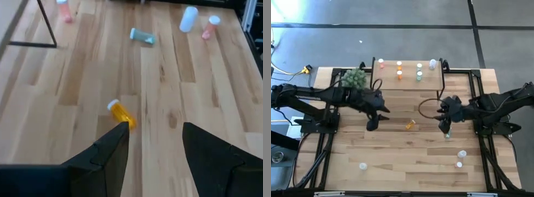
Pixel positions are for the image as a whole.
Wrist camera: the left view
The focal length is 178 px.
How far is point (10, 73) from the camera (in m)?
0.373
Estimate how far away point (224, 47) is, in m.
0.487
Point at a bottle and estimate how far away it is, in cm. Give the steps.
Pixel: (121, 114)
Endpoints: (110, 102), (133, 128)
Size in the image = √((133 - 110)² + (128 - 102)²) = 35 px
True size ≈ 6.8 cm
Distance from the camera = focal length · true size / size in the image = 178 · 6.8 / 35 = 34.6 cm
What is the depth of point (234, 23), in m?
0.540
